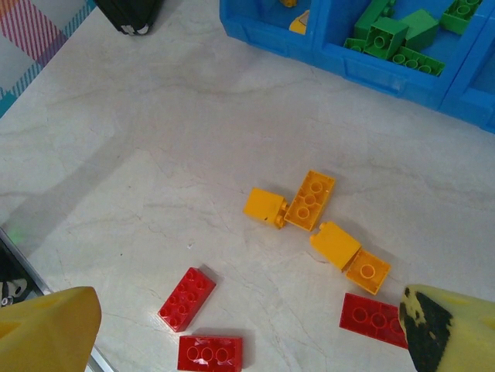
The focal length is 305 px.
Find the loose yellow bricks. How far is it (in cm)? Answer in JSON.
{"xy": [310, 200], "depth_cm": 33.1}
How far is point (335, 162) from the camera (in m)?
0.358
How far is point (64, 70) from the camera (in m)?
0.589
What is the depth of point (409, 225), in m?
0.310
